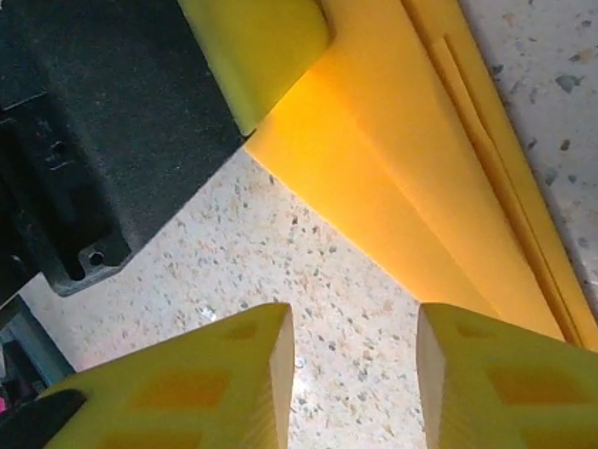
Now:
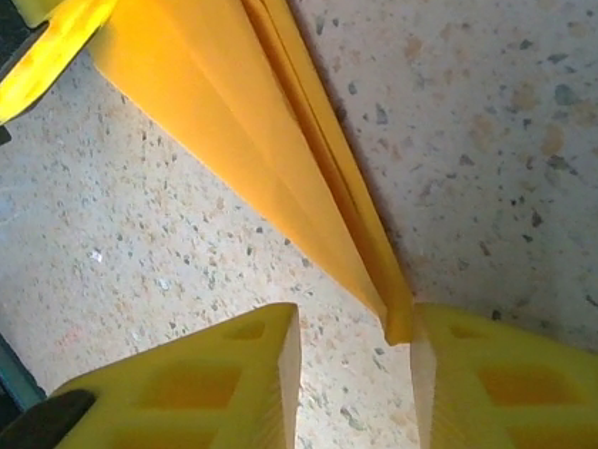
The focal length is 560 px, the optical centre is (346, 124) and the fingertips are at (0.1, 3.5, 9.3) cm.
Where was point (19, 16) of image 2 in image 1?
[234, 125]
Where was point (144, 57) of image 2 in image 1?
[310, 150]
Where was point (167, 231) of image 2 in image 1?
[310, 314]
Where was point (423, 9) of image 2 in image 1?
out of view
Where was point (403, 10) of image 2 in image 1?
out of view
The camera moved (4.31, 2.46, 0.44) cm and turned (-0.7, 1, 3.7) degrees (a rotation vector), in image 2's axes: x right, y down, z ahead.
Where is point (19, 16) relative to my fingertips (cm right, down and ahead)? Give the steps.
Match in image 1: (234, 125)
Lens distortion: small
With the camera's turn undone = (234, 125) rotated by (0.7, -1, -3.7) degrees = (224, 126)
Disparity in x = 224 - 19 = 205 px
Pixels from centre = 224 - 346 = -122 px
Depth = (focal length * move right - pixels from centre * move ahead) / disparity = (560 * 4.31 - (-122) * 0.44) / 205 = (2413.6 - (-53.68)) / 205 = 2467.28 / 205 = 12.0 cm
Right of the camera = (x - centre x) * depth / focal length = (19 - 346) * 12.0 / 560 = -7.0 cm
Down from the camera = (y - centre y) * depth / focal length = (16 - 124) * 12.0 / 560 = -2.3 cm
From the fingertips = (right, down, depth) - fingertips = (-7.0, -2.3, 12.0) - (0.1, 3.5, 9.3) = (-7.1, -5.8, 2.7) cm
Is that point where the fingertips would close? no
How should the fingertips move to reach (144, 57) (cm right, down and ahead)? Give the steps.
Match in image 1: (310, 150)
Lens distortion: small
With the camera's turn undone = (310, 150) rotated by (0.7, -1, -3.7) degrees = (302, 146)
Disparity in x = 302 - 144 = 158 px
Pixels from centre = 302 - 346 = -44 px
Depth = (focal length * move right - pixels from centre * move ahead) / disparity = (560 * 4.31 - (-44) * 0.44) / 158 = (2413.6 - (-19.36)) / 158 = 2432.96 / 158 = 15.4 cm
Right of the camera = (x - centre x) * depth / focal length = (144 - 346) * 15.4 / 560 = -5.6 cm
Down from the camera = (y - centre y) * depth / focal length = (57 - 124) * 15.4 / 560 = -1.8 cm
From the fingertips = (right, down, depth) - fingertips = (-5.6, -1.8, 15.4) - (0.1, 3.5, 9.3) = (-5.7, -5.3, 6.1) cm
Is that point where the fingertips would close? no
